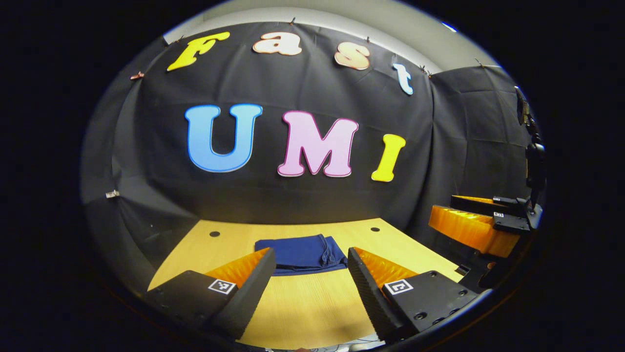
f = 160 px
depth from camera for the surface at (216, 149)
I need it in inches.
19.9 in.
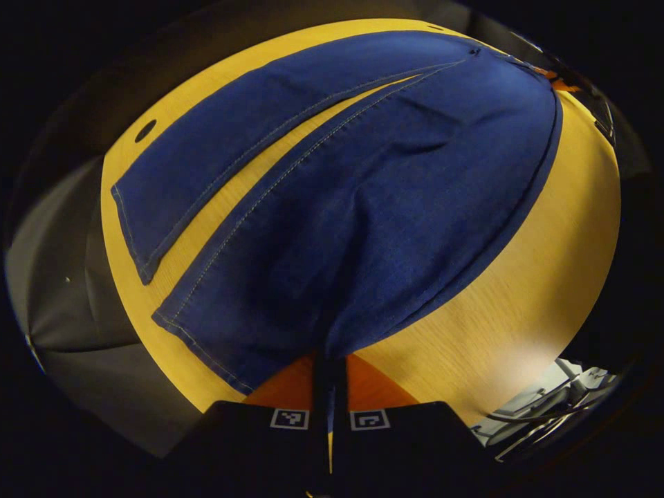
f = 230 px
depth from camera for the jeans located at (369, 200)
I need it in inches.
6.3 in.
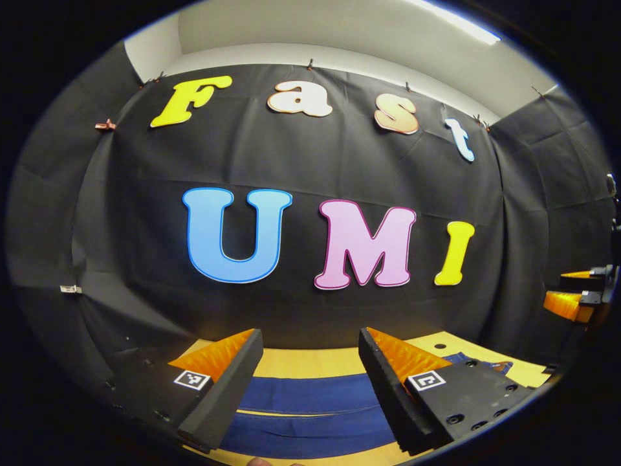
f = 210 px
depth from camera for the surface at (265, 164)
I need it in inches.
23.9 in.
